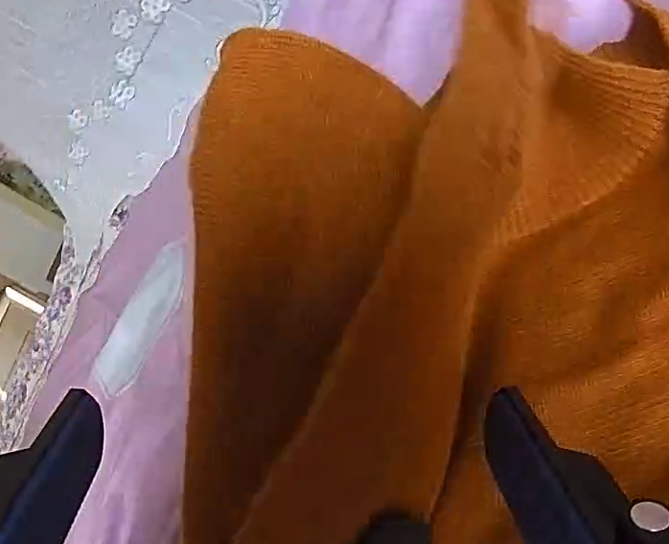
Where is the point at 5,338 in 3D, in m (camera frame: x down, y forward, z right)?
(0.200, 1.492, -0.934)

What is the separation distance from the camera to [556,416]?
0.15 meters

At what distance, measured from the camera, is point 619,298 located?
0.15 metres

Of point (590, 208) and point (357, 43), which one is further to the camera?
point (357, 43)

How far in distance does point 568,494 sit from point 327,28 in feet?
1.36

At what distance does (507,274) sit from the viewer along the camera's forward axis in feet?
0.58

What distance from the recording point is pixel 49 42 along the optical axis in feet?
2.32

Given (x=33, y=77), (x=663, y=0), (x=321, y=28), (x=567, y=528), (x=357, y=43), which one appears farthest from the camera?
(x=33, y=77)

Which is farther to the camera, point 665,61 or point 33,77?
point 33,77

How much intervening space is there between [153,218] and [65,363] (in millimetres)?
226

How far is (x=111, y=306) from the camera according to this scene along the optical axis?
2.069ft

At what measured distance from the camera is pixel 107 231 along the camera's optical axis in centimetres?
84.2

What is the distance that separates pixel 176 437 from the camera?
0.34 meters

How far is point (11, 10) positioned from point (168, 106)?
269mm

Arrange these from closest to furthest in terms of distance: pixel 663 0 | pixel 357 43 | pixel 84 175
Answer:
1. pixel 663 0
2. pixel 357 43
3. pixel 84 175

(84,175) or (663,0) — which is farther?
(84,175)

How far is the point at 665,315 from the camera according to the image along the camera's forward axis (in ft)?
0.46

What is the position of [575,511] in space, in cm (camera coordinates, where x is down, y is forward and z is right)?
(3.6, 7.9, 3.7)

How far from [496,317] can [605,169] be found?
0.188 ft

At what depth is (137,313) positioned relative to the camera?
1.680 feet

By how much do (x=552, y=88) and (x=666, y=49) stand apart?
0.04 metres

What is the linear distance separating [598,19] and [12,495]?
0.825 feet

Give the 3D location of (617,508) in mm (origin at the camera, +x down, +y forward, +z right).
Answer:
(36, 78, 44)
